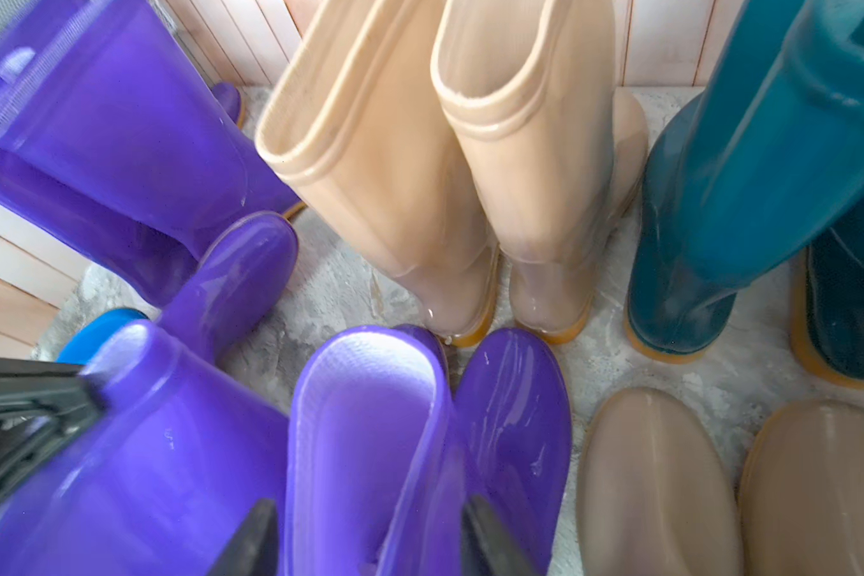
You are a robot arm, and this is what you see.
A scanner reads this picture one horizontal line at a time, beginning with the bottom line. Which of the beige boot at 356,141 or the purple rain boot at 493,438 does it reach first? The purple rain boot.
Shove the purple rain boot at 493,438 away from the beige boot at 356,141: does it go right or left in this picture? Right.
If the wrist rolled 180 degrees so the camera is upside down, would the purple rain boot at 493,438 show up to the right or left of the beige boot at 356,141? Left.
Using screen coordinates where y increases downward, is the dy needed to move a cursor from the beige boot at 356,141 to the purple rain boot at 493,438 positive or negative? Positive.
